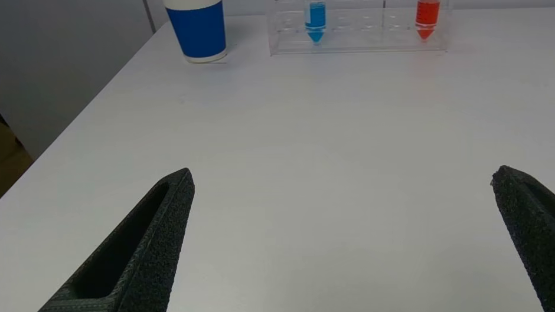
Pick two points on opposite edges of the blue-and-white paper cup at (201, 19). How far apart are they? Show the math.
True size ~ 6.4 cm
Endpoints: (171, 22), (224, 18)
Size in pixels = sqrt((224 - 171)**2 + (22 - 18)**2) = 53 px
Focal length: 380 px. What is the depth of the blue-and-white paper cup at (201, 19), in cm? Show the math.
Distance from the camera = focal length * true size / size in pixels = 380 * 6.4 / 53 = 45.9 cm
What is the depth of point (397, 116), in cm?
38.7
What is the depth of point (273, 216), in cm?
29.1
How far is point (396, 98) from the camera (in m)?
0.416
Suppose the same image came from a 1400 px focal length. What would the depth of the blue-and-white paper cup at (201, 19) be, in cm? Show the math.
Distance from the camera = focal length * true size / size in pixels = 1400 * 6.4 / 53 = 169.1 cm
